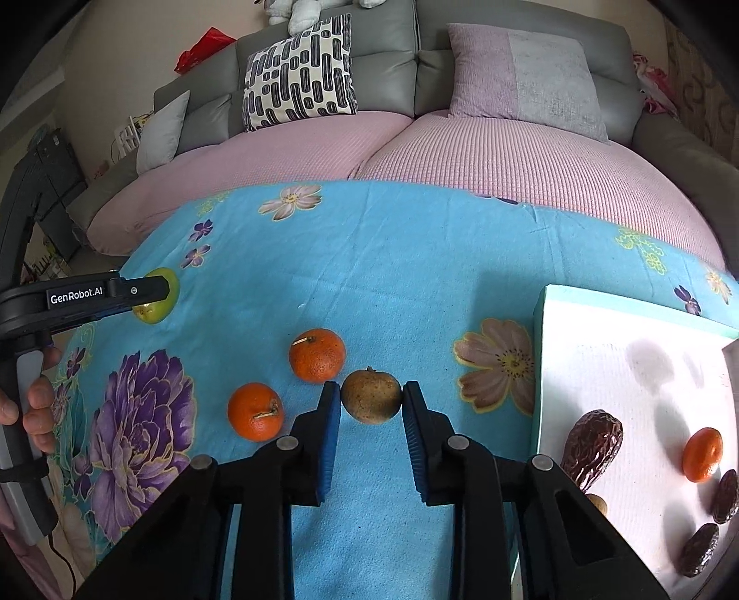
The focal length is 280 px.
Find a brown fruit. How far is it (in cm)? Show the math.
Position in the image: (370, 394)
Edges: (362, 422), (379, 372)
Size in pixels = sqrt((379 - 362)**2 + (422 - 372)**2) = 53 px
Physical size ~ 2.3 cm
Distance from the camera = focal length * physical size / size in pixels = 280 * 2.3 / 53 = 12.2 cm
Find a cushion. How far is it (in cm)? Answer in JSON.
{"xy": [301, 78], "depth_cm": 57.6}
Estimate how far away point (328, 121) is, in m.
0.603
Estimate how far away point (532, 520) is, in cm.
4.9
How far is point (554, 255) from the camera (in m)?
0.213
